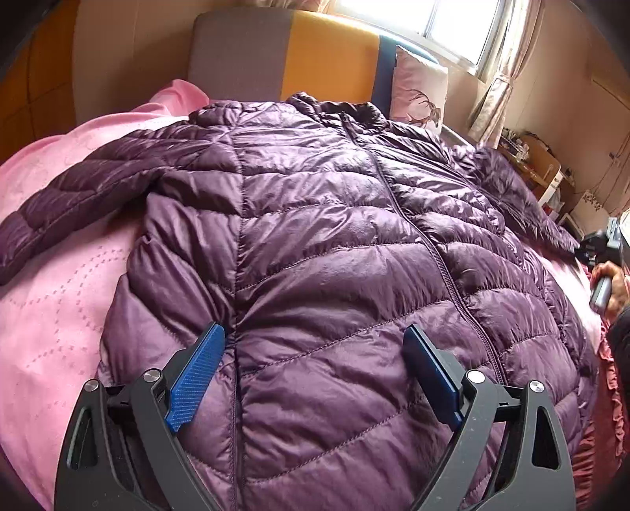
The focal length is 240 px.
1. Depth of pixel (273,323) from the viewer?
105 millimeters
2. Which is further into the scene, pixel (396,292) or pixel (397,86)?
pixel (397,86)
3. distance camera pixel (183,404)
62 millimeters
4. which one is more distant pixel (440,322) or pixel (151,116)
pixel (151,116)
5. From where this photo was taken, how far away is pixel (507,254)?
166 millimeters
